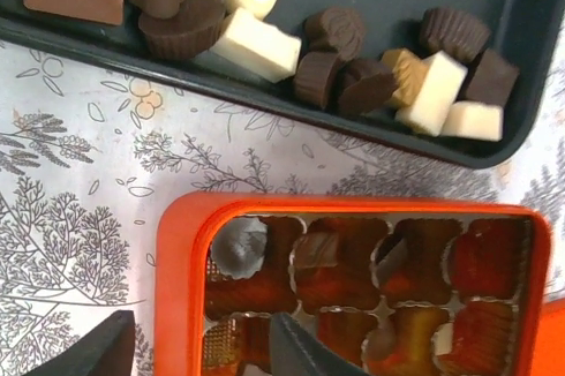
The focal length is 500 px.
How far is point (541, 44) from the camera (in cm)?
26.0
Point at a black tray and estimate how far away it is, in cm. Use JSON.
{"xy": [518, 1], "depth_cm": 27.0}
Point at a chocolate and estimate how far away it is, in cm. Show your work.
Location: (334, 28)
Opposite edges: (307, 20), (362, 39)
Size in the image = sqrt((362 - 307)^2 + (39 - 20)^2) = 58 px
True size: about 2.8 cm
Distance from the camera = focal length * true size / size in the image = 500 * 2.8 / 58 = 24.1 cm
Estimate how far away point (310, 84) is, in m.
0.210
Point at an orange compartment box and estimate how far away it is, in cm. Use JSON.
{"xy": [198, 212], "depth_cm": 18.9}
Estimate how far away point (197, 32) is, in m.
0.196
